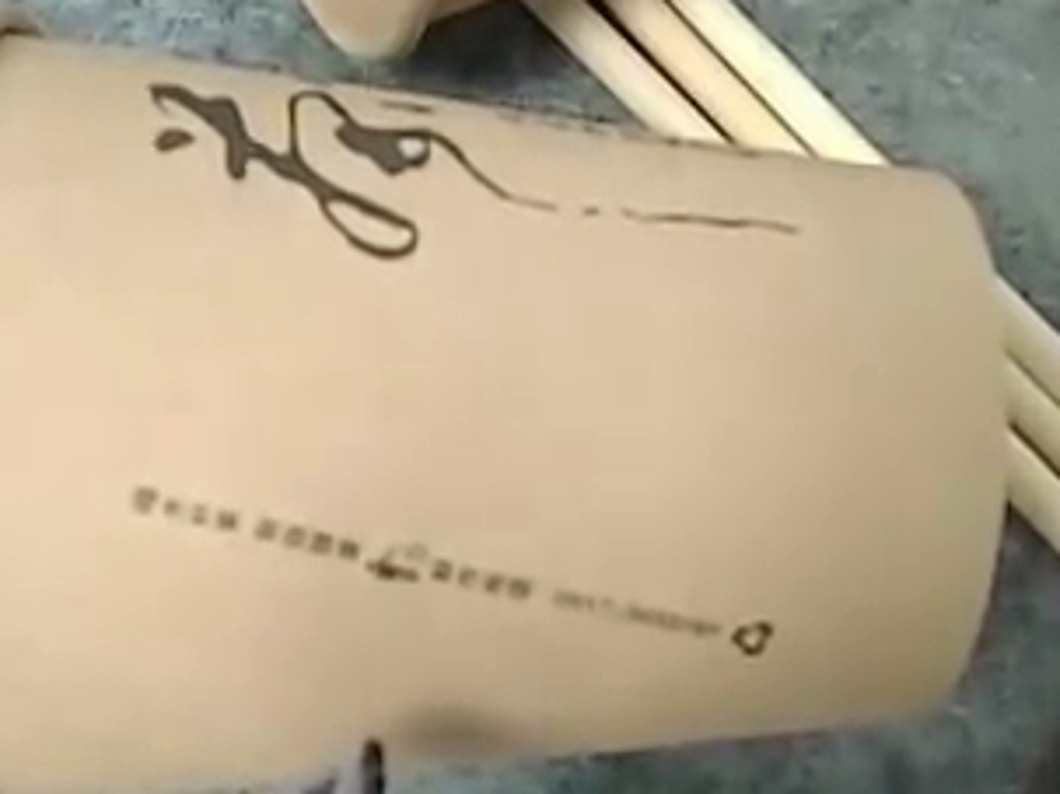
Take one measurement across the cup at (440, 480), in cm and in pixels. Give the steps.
Real span ≈ 5.6 cm
Opposite edges: (393, 95), (474, 755)
Span in the image = √((474 − 393)² + (755 − 95)²) = 665 px
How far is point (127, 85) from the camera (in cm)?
12.9
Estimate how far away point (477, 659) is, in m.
0.13
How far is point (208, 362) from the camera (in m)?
0.12
